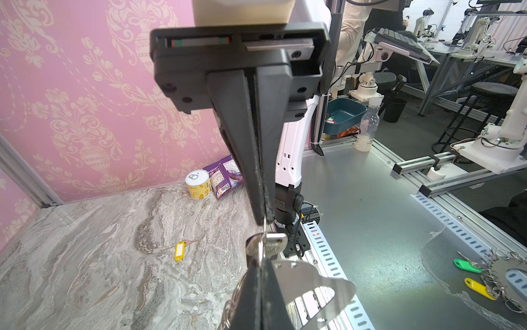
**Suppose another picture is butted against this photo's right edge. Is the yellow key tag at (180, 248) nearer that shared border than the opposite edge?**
no

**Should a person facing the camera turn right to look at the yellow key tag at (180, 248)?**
yes

